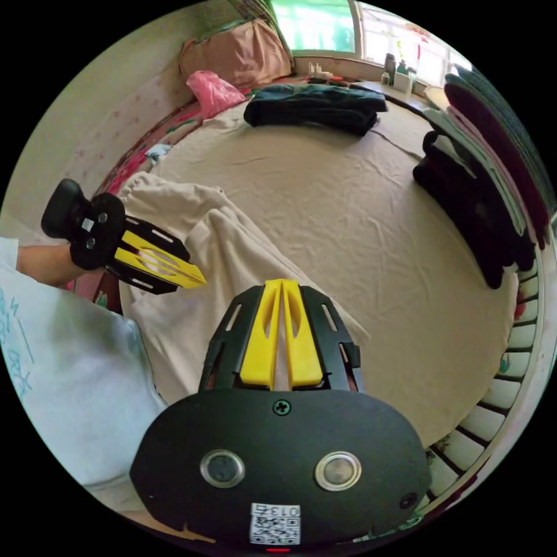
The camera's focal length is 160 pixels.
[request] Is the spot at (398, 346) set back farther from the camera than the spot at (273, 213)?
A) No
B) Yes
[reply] A) No
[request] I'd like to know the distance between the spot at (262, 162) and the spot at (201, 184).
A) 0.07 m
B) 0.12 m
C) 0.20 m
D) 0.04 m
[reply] C) 0.20 m
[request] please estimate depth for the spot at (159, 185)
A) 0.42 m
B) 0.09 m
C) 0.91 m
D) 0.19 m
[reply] A) 0.42 m
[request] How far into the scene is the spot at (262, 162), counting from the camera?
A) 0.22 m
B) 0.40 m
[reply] B) 0.40 m
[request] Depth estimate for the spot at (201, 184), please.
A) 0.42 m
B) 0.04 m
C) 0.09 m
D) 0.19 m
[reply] A) 0.42 m
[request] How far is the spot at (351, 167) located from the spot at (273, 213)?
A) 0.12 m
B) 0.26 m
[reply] B) 0.26 m
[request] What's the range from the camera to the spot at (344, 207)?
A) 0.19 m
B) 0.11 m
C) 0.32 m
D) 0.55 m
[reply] C) 0.32 m
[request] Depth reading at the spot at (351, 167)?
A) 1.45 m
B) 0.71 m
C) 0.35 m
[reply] C) 0.35 m
